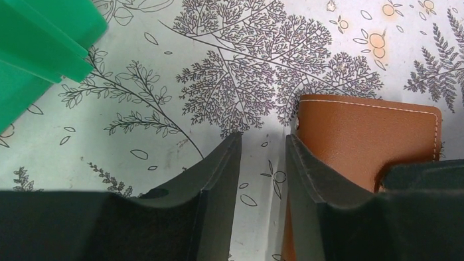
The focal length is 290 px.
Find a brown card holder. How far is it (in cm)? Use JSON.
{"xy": [363, 134], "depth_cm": 15.0}
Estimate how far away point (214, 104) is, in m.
0.152
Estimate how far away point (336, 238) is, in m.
0.053
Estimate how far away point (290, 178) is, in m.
0.138
